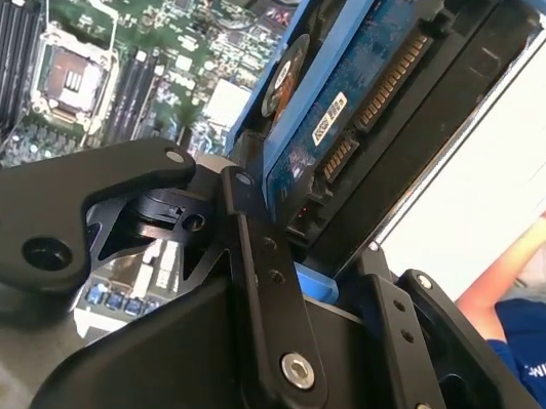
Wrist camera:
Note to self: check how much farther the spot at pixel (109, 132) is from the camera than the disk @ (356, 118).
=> About 35.2 centimetres.
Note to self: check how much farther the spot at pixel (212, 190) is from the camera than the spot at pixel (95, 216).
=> About 2.2 centimetres.
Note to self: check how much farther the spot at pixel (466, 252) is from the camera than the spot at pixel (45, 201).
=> About 52.5 centimetres.
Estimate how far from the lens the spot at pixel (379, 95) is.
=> About 9.3 centimetres.
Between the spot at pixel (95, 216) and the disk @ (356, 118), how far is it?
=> About 6.4 centimetres.
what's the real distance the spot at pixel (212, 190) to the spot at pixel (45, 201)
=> About 4.5 centimetres.
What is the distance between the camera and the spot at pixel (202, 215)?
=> About 10.6 centimetres.
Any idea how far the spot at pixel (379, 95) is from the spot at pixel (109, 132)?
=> About 41.6 centimetres.
